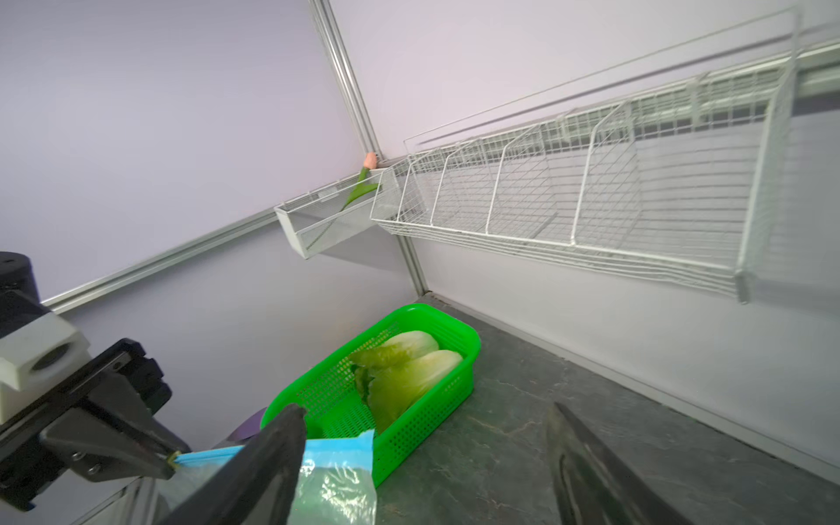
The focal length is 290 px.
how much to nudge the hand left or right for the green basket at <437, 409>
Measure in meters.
Right by 0.022 meters
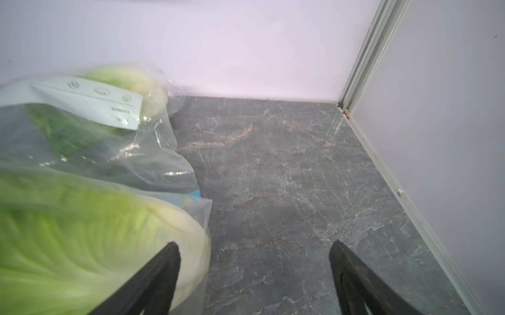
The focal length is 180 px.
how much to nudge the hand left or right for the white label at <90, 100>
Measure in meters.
Left by 0.199 meters
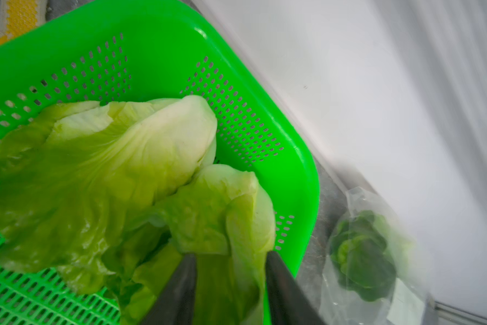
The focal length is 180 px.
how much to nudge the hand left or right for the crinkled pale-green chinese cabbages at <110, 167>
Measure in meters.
Left by 0.075 meters
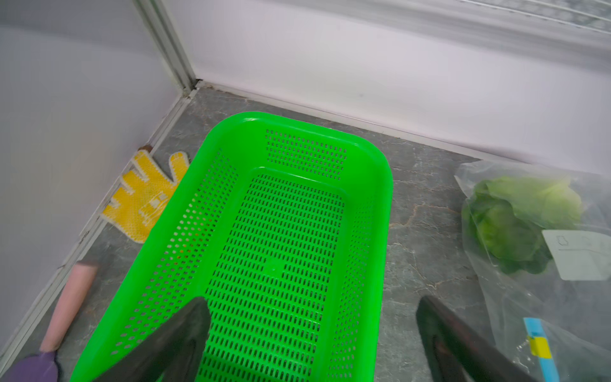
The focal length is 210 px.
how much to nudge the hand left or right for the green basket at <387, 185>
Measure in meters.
Right by 0.105 meters
